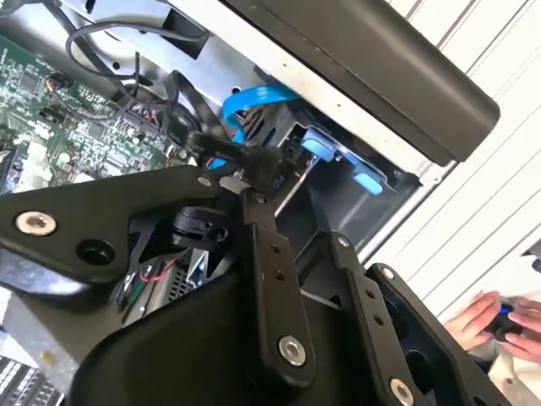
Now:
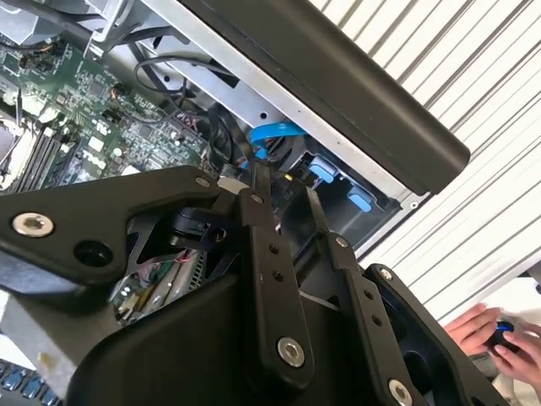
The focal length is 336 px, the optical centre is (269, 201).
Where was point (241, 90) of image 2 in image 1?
[206, 61]
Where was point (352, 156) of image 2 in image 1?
[357, 122]
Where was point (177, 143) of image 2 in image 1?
[136, 141]
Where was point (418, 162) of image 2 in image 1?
[441, 123]
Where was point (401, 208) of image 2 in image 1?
[420, 185]
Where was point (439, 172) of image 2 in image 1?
[466, 134]
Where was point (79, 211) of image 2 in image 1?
on the gripper
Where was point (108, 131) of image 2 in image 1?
[51, 134]
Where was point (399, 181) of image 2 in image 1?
[417, 150]
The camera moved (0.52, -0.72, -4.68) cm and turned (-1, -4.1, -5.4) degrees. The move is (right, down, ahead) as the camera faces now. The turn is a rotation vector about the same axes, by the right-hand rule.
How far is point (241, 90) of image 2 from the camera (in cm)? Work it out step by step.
Match in image 1: (206, 61)
Lens distortion: small
Without the rotation = (206, 61) rotated by (1, 4.1, 5.4) degrees = (244, 51)
Parallax in y = 51 − 90 = -39 px
Pixels from centre = 51 − 201 = -150 px
Depth = (focal length × move down − pixels from centre × move ahead) ÷ parallax = (336 × (-0.72) − (-150) × (-4.68)) ÷ (-39) = (-241.92 − 702) ÷ (-39) = -943.92 ÷ (-39) = 24.2 cm
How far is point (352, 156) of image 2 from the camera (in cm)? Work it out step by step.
Match in image 1: (357, 122)
Lens distortion: small
Without the rotation = (357, 122) rotated by (1, 4.1, 5.4) degrees = (391, 124)
Parallax in x = 391 − 352 = 39 px
Pixels from centre = 391 − 269 = 122 px
Depth = (focal length × move right − pixels from centre × move ahead) ÷ parallax = (336 × 0.52 − 122 × (-4.68)) ÷ 39 = (174.72 − (-570.96)) ÷ 39 = 745.68 ÷ 39 = 19.1 cm
